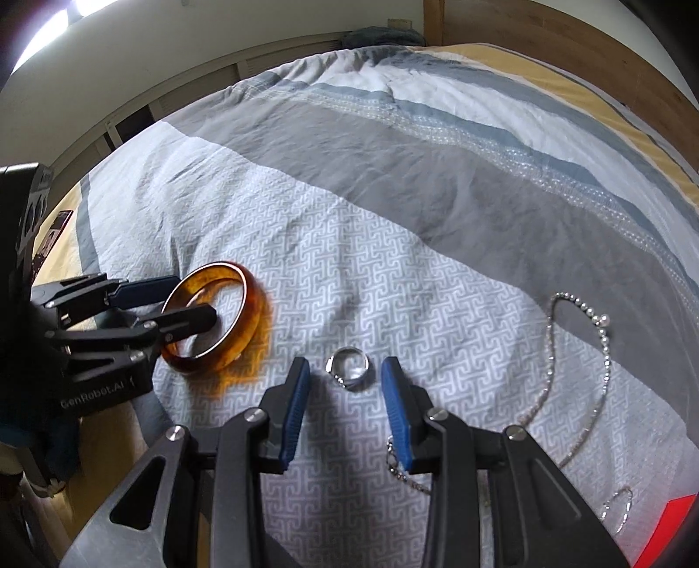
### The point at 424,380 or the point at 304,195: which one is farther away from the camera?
point at 304,195

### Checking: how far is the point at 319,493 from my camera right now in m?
0.091

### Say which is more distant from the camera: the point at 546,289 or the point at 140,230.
point at 140,230

